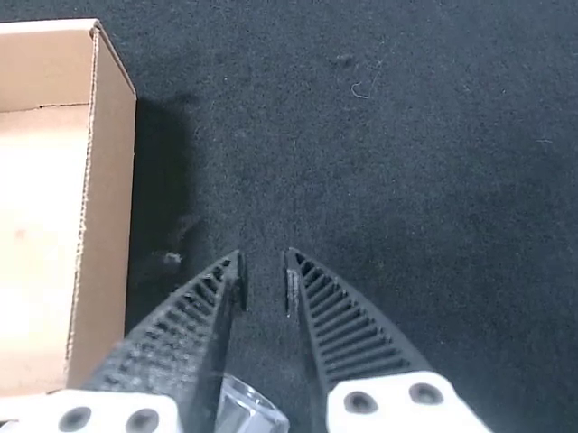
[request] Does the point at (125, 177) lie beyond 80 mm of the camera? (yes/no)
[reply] yes
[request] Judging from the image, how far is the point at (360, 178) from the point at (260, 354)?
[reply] 94 mm
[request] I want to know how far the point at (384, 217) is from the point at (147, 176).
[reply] 118 mm
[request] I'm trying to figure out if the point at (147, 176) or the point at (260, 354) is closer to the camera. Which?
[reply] the point at (260, 354)
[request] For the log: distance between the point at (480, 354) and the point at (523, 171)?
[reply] 89 mm
